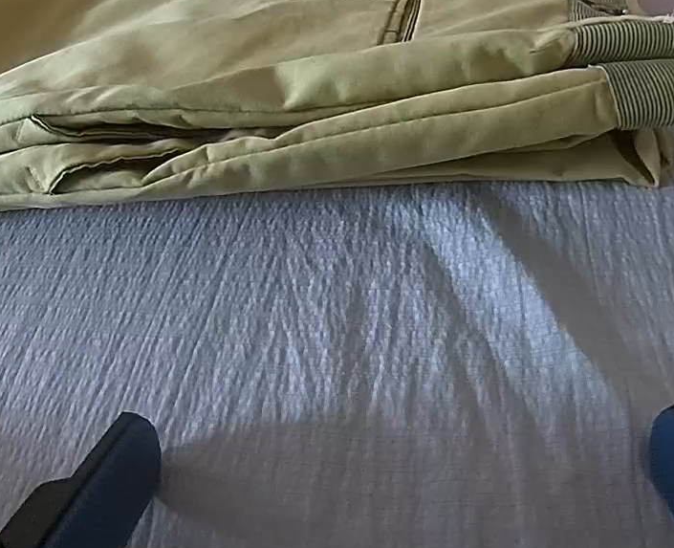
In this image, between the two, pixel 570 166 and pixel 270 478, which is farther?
pixel 570 166

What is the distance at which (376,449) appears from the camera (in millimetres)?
115

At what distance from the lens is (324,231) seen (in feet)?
0.529

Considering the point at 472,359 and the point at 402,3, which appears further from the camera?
the point at 402,3

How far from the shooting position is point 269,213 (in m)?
0.169

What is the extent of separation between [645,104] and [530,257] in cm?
5.1

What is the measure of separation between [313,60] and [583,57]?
0.240 feet

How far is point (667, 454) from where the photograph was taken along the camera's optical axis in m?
0.094

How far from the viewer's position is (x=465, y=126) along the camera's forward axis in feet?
0.454

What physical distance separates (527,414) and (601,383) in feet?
0.062

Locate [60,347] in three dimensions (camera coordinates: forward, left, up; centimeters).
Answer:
(14.1, 7.2, -1.9)

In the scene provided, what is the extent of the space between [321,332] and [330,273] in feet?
0.063

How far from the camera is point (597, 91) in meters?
0.132

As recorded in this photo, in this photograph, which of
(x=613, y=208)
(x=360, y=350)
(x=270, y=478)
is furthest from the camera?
(x=613, y=208)

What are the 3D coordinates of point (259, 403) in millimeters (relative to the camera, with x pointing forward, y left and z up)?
(125, 17, -28)

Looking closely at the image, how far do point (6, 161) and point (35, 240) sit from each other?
2.9cm

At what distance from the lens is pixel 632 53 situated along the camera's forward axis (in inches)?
5.30

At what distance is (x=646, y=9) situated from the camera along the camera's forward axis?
25.6cm

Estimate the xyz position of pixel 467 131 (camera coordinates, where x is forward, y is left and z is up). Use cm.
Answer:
(13.9, -3.1, 3.5)

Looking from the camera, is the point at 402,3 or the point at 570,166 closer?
the point at 570,166

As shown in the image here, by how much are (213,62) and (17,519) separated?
0.524 feet

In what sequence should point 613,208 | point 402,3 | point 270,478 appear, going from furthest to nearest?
point 402,3
point 613,208
point 270,478

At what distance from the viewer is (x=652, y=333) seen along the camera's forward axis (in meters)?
0.124
